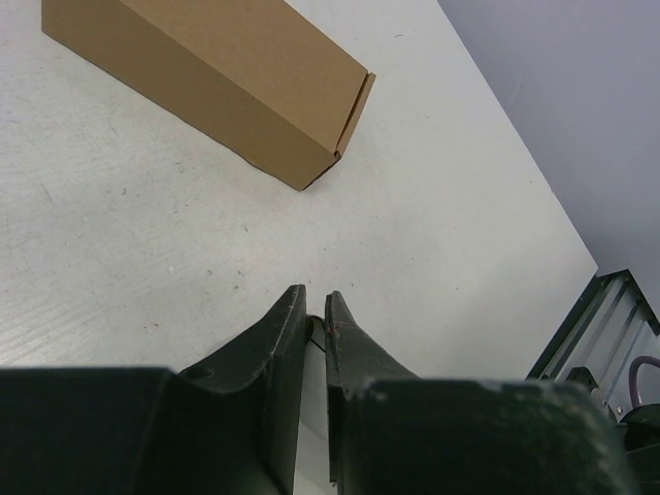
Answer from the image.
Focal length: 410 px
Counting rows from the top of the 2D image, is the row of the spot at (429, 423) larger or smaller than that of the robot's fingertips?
Larger
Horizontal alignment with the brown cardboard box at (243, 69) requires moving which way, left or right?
Left
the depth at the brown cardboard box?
22.9 centimeters
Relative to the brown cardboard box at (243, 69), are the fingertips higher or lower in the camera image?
Lower
